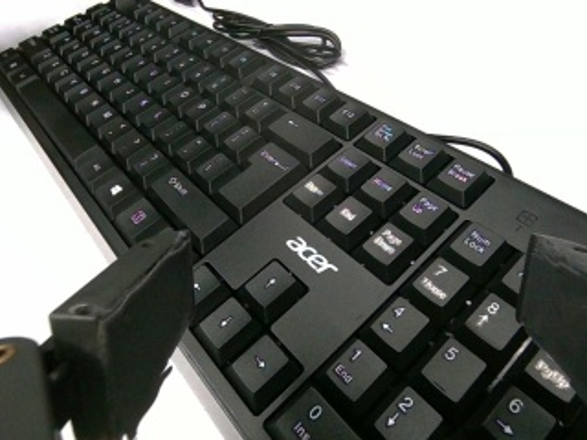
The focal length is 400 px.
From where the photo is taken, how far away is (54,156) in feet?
0.72

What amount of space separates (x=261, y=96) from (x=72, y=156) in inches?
4.01

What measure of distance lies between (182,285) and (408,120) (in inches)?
6.03

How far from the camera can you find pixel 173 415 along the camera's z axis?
131mm

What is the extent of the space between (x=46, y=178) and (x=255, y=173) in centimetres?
13.6

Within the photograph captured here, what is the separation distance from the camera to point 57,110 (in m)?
0.24

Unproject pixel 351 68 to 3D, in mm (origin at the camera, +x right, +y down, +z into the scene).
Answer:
(35, -92, 241)

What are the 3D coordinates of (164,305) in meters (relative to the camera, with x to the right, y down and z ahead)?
(-0.024, 0.016, 0.077)

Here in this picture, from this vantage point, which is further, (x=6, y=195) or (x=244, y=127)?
(x=6, y=195)

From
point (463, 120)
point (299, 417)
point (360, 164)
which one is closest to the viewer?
point (299, 417)

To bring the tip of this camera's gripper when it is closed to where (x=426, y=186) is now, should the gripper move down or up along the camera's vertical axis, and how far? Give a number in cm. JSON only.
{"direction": "up", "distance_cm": 2.0}

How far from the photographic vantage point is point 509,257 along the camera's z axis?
0.13 meters

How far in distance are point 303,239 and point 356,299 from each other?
0.03 metres

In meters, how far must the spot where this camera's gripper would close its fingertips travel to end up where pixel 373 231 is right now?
0.04

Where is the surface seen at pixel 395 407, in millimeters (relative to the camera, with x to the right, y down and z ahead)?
(27, 51, 106)

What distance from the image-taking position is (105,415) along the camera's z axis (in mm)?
62

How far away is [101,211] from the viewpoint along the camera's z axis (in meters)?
0.18

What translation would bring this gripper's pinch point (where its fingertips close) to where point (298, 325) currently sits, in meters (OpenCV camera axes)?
(-0.013, 0.027, 0.016)

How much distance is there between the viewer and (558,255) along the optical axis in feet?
0.24

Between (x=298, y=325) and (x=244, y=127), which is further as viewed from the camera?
(x=244, y=127)

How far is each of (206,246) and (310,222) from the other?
4.1 cm

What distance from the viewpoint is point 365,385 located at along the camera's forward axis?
0.11 m

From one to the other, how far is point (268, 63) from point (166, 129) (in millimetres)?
70

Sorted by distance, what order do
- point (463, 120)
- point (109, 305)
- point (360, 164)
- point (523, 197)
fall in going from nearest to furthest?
point (109, 305) < point (523, 197) < point (360, 164) < point (463, 120)

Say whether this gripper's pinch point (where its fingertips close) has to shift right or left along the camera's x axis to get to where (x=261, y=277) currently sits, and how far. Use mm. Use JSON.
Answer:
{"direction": "left", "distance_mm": 26}

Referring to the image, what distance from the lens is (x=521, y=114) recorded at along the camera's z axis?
18.4 centimetres

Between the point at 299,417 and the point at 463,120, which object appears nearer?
the point at 299,417
